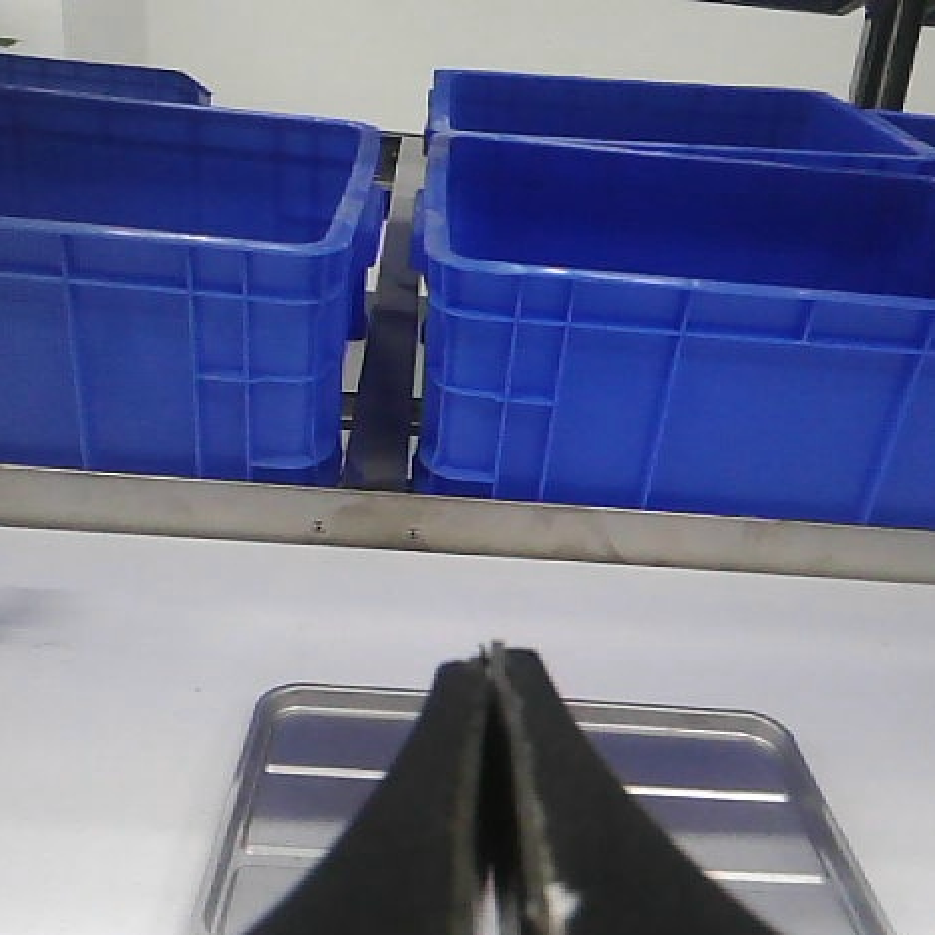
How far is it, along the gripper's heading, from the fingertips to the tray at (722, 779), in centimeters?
25.6 centimeters.
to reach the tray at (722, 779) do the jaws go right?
Yep.
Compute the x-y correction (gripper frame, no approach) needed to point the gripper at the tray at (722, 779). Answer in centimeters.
10.3 centimeters to the right, then 20.8 centimeters down.
